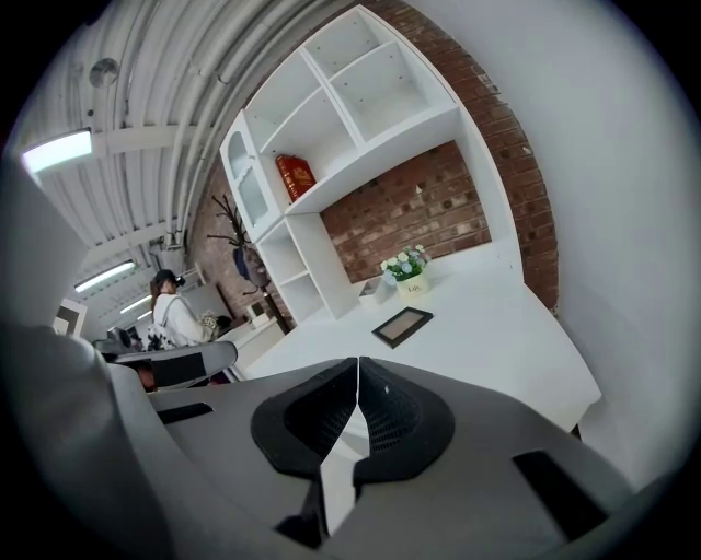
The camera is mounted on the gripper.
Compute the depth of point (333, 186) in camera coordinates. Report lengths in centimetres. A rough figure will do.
~56 centimetres
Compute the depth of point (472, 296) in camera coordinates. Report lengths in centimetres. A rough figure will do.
~43 centimetres
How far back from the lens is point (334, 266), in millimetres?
~808 millimetres
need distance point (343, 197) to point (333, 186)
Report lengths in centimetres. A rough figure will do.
~25 centimetres
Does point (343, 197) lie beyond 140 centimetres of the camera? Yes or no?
no
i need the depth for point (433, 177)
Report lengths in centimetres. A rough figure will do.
~59 centimetres
